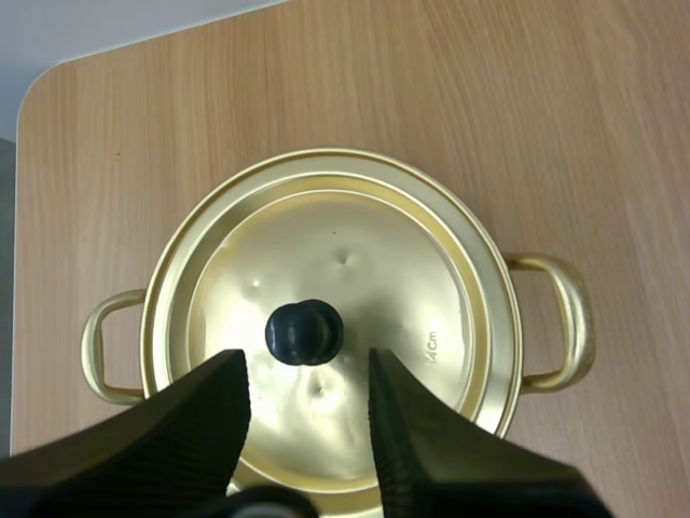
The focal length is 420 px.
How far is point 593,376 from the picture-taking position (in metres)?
0.22

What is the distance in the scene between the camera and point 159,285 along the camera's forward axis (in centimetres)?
19.8

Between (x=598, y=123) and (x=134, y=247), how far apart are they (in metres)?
0.31

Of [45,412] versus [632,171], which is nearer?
[632,171]

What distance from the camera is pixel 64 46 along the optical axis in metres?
0.31

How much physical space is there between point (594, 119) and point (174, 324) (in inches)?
9.90

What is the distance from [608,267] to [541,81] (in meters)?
0.12

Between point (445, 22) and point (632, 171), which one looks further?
point (445, 22)

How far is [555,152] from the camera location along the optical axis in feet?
0.79

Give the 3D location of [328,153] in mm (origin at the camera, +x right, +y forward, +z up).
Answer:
(-11, 186, 46)

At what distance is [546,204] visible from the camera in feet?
0.78

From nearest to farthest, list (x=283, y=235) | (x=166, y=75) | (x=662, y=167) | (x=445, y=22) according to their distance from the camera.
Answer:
(x=283, y=235), (x=662, y=167), (x=445, y=22), (x=166, y=75)

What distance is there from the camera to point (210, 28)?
11.86 inches

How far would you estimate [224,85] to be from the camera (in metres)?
0.29

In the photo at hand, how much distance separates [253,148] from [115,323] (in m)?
0.15

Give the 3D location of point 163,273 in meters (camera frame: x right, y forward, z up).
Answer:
(-0.090, 0.198, -0.007)

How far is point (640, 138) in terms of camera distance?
23.1 centimetres
